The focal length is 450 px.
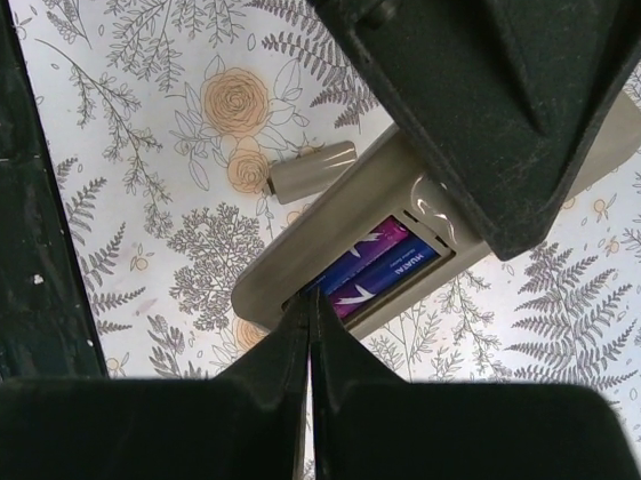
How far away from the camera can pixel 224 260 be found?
288 mm

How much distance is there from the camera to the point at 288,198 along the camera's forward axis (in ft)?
0.90

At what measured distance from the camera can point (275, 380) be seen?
3.03 inches

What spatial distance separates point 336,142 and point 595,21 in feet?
0.66

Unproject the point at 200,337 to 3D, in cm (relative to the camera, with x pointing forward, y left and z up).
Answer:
(29.8, 8.0, -6.5)

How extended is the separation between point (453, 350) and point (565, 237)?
0.361 feet

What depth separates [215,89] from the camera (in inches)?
10.41

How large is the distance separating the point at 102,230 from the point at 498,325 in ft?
0.90

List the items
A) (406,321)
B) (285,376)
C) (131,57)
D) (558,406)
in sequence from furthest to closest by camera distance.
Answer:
1. (406,321)
2. (131,57)
3. (285,376)
4. (558,406)

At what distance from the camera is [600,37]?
3.34 inches

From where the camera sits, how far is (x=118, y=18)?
25.0 centimetres

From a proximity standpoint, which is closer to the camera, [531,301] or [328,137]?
[328,137]

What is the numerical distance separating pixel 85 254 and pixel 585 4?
0.28 m

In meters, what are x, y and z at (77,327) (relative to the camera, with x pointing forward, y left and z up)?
(0.290, 0.160, -0.057)

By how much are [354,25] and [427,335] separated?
0.898 feet

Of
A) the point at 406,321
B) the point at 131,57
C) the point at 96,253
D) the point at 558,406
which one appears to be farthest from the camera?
the point at 406,321

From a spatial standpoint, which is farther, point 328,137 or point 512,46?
point 328,137

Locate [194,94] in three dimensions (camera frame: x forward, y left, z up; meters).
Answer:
(0.264, 0.074, 0.086)

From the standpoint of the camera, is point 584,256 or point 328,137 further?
point 584,256

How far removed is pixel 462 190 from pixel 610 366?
31.9cm

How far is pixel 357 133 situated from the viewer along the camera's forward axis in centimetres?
27.9

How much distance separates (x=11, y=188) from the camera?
0.27 m

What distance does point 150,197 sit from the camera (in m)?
0.27
